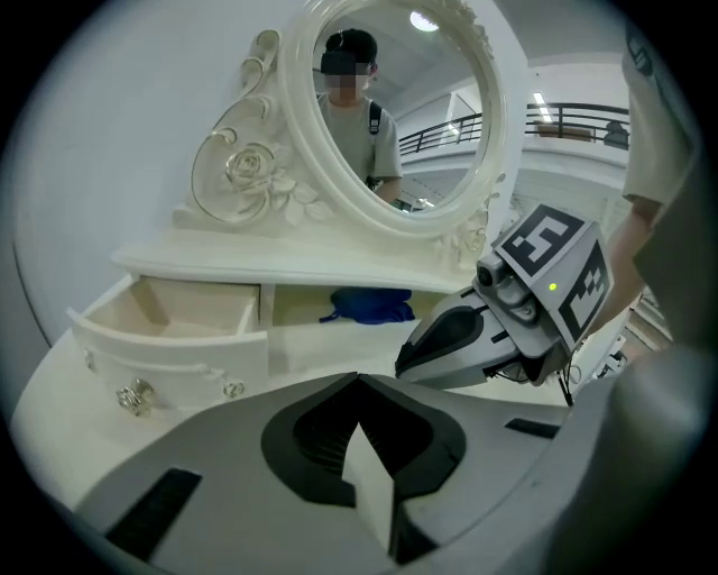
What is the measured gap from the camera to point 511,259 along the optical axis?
0.339 ft

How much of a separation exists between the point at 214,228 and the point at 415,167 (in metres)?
4.727

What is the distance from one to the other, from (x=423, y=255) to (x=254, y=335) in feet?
1.166

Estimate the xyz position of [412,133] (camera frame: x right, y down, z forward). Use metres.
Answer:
(1.508, -4.230, 3.595)

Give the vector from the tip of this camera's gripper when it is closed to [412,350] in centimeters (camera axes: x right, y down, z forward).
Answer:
(4.4, 0.8, 4.2)

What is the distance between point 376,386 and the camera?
0.285 feet

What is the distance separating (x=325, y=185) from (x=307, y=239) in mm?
86

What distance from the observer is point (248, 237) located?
22.0 cm

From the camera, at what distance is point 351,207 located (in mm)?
245

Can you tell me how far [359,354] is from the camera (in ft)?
0.662

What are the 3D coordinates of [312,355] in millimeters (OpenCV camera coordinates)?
(-50, 77, 178)

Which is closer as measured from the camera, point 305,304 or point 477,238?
point 305,304

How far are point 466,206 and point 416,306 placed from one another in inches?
10.46

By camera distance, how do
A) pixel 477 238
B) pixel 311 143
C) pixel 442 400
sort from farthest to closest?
pixel 477 238, pixel 311 143, pixel 442 400

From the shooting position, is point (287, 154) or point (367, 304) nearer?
point (287, 154)

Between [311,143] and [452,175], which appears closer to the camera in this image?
[311,143]

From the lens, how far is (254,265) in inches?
5.24

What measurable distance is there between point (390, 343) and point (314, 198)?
242 mm

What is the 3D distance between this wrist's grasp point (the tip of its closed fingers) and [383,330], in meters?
0.156

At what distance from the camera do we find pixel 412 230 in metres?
0.304

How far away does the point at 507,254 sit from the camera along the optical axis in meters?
0.108

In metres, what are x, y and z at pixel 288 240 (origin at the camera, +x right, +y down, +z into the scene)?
(-0.106, -0.071, 0.247)

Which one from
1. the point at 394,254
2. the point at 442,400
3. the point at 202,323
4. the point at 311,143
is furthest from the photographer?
the point at 394,254

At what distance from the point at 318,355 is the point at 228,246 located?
0.200 meters

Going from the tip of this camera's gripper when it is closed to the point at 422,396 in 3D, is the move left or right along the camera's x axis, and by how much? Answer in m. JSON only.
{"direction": "right", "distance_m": 0.023}

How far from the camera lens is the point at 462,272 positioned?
1.441ft

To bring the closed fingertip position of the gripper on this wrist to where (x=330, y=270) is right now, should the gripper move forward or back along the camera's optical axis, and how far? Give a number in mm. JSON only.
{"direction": "forward", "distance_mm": 64}
